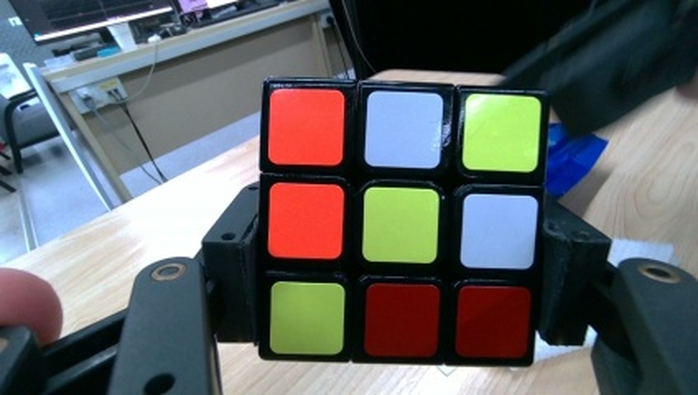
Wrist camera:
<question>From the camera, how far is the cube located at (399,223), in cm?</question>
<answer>7.7 centimeters.</answer>
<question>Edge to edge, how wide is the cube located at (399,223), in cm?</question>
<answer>Probably around 6.1 centimeters.</answer>
